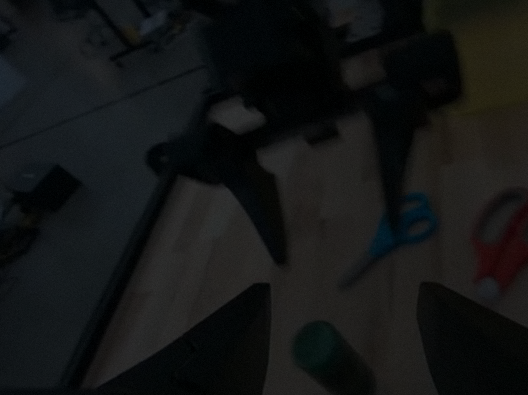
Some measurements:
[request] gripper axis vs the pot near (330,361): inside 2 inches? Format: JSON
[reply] {"answer": false}
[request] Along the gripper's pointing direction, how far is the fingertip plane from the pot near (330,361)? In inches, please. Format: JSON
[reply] {"answer_in": 4.5}
